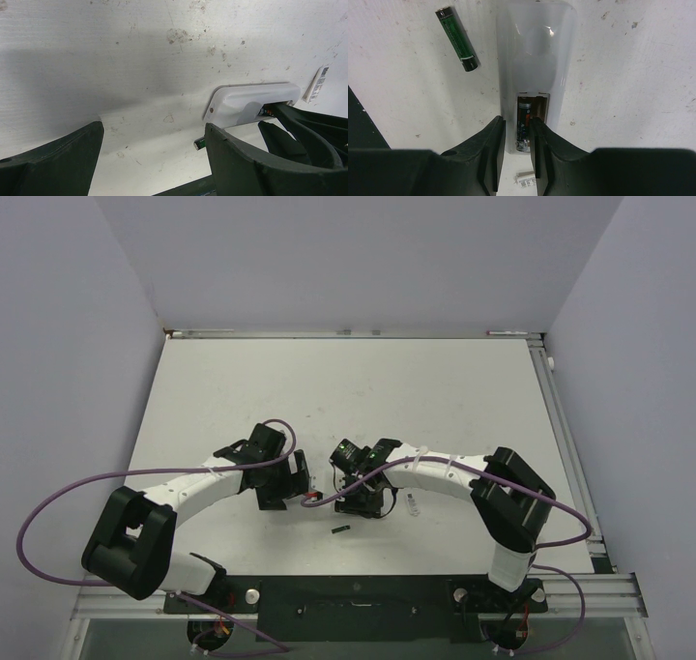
Forward distance along the gripper's pointing direction, fingertips to the remote @ (251, 101)?
4.5 centimetres.
Are my fingertips within 30 centimetres of the dark frame bar @ (181, 192)? (Y/N)
Y.
Does the extended centerline of the gripper come within 4.1 centimetres of the remote @ (251, 101)? (Y/N)
N.
